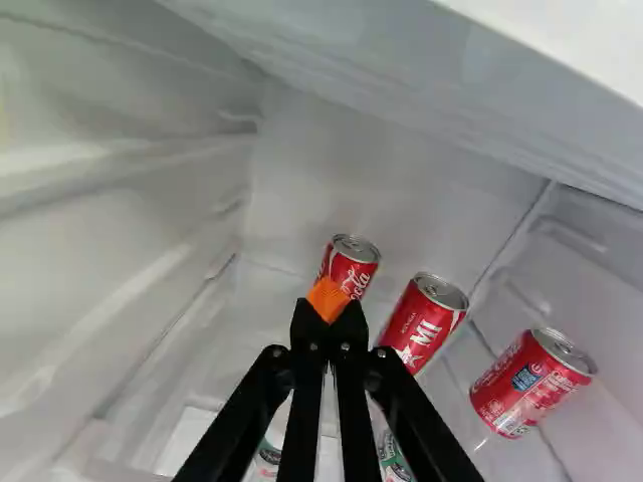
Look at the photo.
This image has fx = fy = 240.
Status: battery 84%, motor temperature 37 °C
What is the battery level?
84%

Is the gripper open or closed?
The gripper looks closed or nearly closed.

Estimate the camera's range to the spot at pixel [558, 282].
27.3 cm.

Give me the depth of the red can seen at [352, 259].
22.8 cm.

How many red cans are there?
There are three red cans.

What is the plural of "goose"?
Geese

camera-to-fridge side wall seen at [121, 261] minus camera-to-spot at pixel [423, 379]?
-31.6 cm.

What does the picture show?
A black gripper with an orange tip reaches toward red drink cans inside what looks like a white fridge.

